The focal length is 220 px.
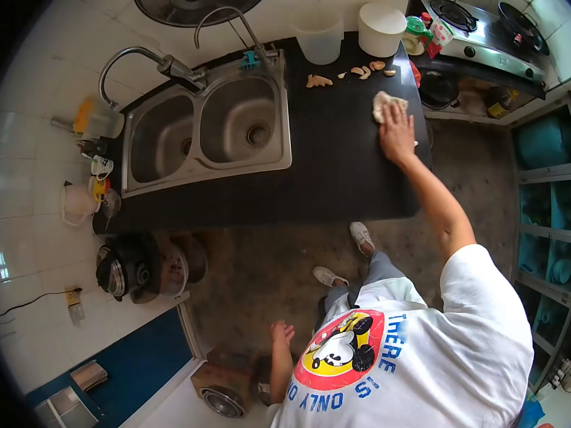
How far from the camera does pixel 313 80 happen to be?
49.6cm

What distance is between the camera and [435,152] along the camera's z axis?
1.129 m

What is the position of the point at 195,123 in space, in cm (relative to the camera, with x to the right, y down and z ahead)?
(-29.6, -29.1, 62.6)

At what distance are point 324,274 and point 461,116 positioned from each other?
4.490 feet

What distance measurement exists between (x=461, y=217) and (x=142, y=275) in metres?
1.128

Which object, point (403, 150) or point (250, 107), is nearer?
point (403, 150)

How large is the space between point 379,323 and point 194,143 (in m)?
0.676

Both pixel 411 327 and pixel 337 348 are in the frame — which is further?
pixel 337 348

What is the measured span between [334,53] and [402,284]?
644 millimetres

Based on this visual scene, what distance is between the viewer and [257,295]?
142.3 centimetres

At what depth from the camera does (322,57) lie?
48.9 centimetres

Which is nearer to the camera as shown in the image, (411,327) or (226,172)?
(411,327)

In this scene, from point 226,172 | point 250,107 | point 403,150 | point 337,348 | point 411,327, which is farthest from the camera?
point 250,107

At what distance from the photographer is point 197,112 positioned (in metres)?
0.621

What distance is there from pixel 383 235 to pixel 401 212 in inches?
29.02

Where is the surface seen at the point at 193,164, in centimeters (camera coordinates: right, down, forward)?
(-28.5, -15.2, 62.3)

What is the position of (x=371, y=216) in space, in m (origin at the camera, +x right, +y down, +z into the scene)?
(0.276, 0.007, 0.670)

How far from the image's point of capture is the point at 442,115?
0.999 m

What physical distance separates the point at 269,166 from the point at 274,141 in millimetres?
75

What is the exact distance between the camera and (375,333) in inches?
8.74

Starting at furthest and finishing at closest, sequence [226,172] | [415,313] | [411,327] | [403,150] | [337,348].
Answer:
[226,172] > [403,150] > [337,348] > [415,313] > [411,327]

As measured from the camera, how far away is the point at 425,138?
451 mm

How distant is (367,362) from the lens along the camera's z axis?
0.200 meters
